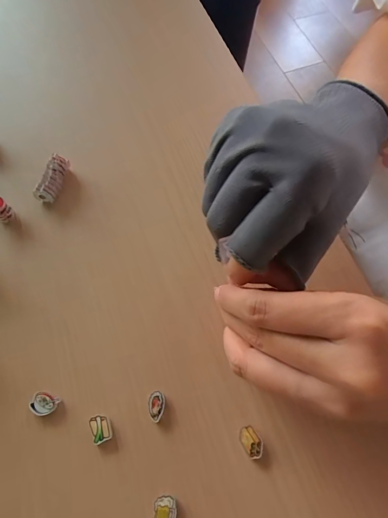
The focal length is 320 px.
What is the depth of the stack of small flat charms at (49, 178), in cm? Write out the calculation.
Opposite edges: (64, 157), (41, 202)
Physical size ≈ 3.7 cm
Apparent size = sqrt((64 - 41)^2 + (202 - 157)^2) = 51 px
Distance = focal length * physical size / apparent size = 320 * 3.7 / 51 = 23.2 cm
